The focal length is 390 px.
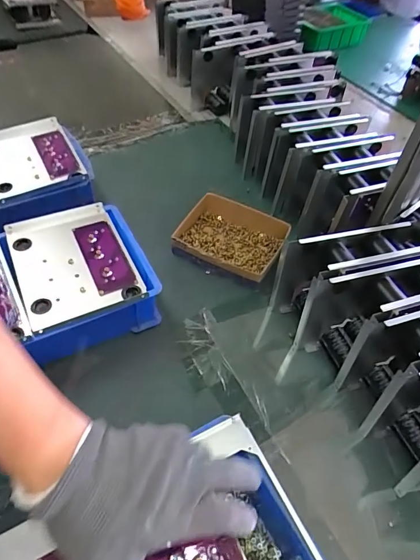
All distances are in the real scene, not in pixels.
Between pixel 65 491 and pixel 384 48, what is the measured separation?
6.107 feet

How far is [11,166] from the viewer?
0.689 metres

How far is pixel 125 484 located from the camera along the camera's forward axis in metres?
0.270

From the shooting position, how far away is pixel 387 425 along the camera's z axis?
50.4cm

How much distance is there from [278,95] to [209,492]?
71.1 centimetres

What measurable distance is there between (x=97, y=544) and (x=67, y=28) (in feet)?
4.711

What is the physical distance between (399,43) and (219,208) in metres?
1.367

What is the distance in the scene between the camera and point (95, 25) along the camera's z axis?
130.9 cm

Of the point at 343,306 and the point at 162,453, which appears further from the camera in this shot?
the point at 343,306

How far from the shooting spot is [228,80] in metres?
0.972

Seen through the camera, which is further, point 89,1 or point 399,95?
point 89,1

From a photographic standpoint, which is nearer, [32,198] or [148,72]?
[32,198]

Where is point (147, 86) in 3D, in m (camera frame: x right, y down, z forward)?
(-0.175, -0.541, 1.103)

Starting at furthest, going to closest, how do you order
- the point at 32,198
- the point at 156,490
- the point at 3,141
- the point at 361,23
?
1. the point at 361,23
2. the point at 3,141
3. the point at 32,198
4. the point at 156,490

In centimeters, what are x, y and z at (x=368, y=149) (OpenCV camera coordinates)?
(27.6, -22.7, 68.7)

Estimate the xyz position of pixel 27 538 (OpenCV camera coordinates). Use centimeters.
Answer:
(-16.1, 22.7, 34.7)

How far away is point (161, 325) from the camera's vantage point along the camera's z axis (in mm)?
591

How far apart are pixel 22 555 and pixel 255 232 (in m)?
0.551

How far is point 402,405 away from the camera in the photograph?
0.476 meters

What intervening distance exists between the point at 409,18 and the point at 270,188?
4.135 feet

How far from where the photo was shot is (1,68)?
43.39 inches

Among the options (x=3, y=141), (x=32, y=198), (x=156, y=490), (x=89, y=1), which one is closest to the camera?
(x=156, y=490)

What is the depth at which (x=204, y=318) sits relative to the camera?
24.04 inches
